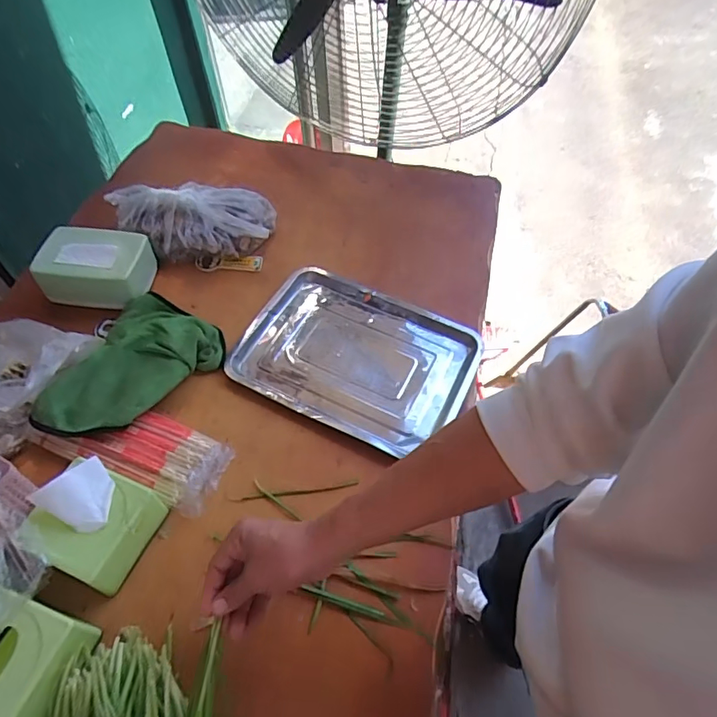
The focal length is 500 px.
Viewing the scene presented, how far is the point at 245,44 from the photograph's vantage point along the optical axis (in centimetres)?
101.7

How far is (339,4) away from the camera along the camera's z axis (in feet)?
3.075

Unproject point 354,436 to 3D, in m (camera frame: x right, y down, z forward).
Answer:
(-0.006, 0.108, 0.699)

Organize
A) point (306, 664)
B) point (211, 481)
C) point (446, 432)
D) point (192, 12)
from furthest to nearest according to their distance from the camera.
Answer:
point (192, 12), point (211, 481), point (306, 664), point (446, 432)

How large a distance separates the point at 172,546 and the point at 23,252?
2.445ft

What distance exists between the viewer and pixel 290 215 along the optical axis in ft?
3.223

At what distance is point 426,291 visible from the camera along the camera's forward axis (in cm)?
96.4

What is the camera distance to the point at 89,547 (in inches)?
21.20

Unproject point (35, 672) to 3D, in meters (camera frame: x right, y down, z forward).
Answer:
(-0.302, 0.293, 0.473)

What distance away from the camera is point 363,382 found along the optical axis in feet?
2.494

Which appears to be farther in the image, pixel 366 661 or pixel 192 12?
pixel 192 12

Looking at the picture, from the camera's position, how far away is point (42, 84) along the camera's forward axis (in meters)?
1.046

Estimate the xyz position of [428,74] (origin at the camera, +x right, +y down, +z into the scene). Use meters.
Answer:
(0.133, -0.543, 0.965)

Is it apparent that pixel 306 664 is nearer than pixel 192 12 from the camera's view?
Yes

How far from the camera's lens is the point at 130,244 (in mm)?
801

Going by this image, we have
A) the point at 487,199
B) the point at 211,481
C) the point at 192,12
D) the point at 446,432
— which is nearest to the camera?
the point at 446,432

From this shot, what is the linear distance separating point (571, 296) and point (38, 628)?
5.867 ft

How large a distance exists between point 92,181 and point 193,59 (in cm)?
54.3

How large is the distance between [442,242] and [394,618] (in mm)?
662

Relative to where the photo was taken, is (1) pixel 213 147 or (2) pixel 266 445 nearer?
(2) pixel 266 445

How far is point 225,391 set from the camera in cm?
73.2

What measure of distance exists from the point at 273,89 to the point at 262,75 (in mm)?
52

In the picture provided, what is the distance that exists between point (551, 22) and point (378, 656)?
963 millimetres
